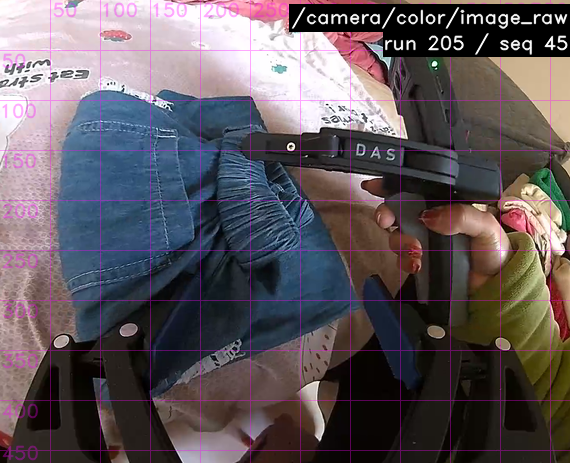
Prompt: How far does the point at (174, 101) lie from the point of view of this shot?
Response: 19.3 cm.

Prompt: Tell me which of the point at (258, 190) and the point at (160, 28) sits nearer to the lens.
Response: The point at (258, 190).

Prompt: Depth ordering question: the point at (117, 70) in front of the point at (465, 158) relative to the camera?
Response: No.

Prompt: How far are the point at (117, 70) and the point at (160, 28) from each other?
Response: 20.5 cm.

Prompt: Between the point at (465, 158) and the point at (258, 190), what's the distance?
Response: 13.5 cm.

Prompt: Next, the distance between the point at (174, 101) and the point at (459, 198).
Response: 24.8 cm.

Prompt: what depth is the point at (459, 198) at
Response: 15.6 cm.

